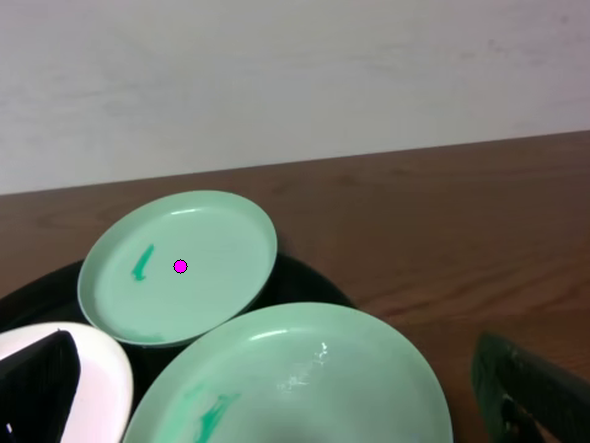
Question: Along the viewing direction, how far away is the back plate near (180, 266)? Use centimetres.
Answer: I'd say 38.7 centimeters.

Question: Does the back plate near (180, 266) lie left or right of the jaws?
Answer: That's left.

